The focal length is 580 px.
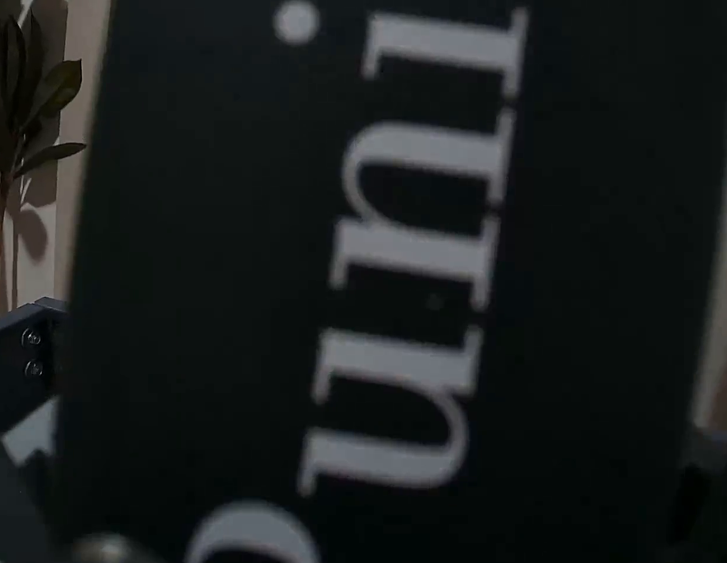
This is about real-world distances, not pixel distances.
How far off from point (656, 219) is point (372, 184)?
26 mm

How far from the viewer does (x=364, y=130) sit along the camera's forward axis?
0.163 ft

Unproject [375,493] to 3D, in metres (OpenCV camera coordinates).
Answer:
(0.001, 0.020, 0.055)

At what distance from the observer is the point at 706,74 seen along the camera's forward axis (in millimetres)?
48

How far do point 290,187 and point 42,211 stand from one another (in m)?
1.603

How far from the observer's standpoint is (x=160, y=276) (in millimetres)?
53

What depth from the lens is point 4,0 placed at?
1254 millimetres

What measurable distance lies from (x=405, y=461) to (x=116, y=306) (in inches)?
1.19

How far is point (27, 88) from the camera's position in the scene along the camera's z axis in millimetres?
1271

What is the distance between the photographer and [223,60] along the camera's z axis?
0.049 meters

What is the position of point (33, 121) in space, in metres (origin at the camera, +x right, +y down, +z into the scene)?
(-0.794, -0.364, 1.278)

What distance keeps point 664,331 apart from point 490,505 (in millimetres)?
23

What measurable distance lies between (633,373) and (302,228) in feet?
0.108

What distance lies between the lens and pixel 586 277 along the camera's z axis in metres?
0.051

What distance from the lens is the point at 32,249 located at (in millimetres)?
1453

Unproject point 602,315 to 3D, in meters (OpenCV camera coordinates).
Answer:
(0.021, 0.003, 0.052)

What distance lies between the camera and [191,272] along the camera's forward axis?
53 millimetres
